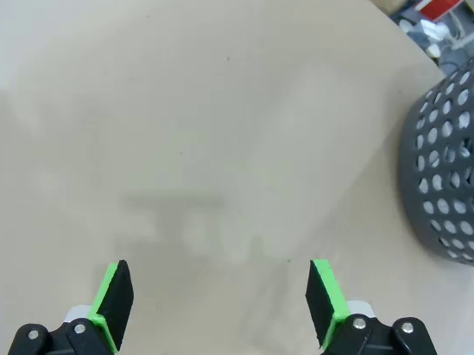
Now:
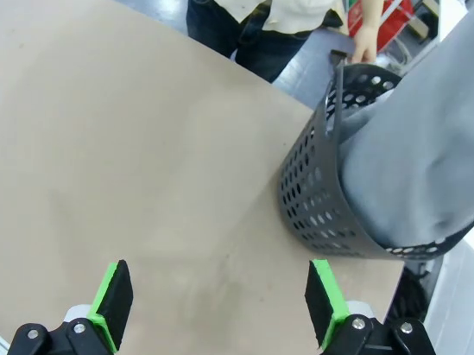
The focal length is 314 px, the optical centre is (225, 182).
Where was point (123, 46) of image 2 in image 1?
out of view
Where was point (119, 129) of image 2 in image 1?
[155, 29]
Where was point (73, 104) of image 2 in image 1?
out of view
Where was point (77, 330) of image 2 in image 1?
on the gripper
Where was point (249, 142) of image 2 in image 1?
[357, 80]
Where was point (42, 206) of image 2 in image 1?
[13, 148]
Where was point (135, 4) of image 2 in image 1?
out of view
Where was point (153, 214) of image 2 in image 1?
[203, 176]
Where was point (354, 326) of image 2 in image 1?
on the gripper
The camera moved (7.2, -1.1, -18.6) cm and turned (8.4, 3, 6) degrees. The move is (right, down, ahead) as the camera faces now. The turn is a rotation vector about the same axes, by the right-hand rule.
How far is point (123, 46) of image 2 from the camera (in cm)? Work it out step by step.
Same point in image 1: out of view, so can't triangulate
Depth by eye ≈ 50.3 cm
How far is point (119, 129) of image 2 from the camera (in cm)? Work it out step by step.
Same point in image 1: (155, 29)
Lens distortion: too large to triangulate
Depth by eye ≈ 45.7 cm
